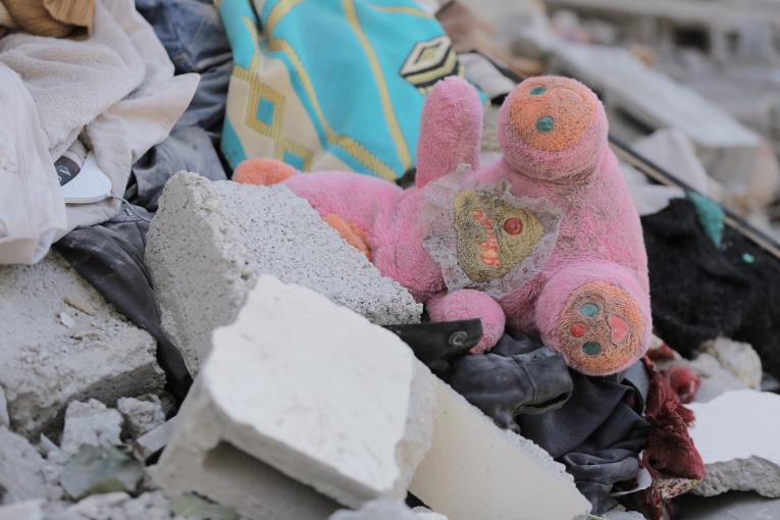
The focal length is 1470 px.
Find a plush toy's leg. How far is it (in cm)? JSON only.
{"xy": [594, 317], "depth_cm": 122.5}
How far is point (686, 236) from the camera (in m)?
1.65
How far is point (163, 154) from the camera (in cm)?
146.9
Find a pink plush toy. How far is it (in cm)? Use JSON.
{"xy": [506, 223], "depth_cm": 130.3}
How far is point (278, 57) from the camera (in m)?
1.59
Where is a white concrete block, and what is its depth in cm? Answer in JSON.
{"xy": [302, 410], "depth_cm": 107.3}
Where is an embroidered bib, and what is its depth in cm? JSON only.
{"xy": [486, 234], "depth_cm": 130.4}
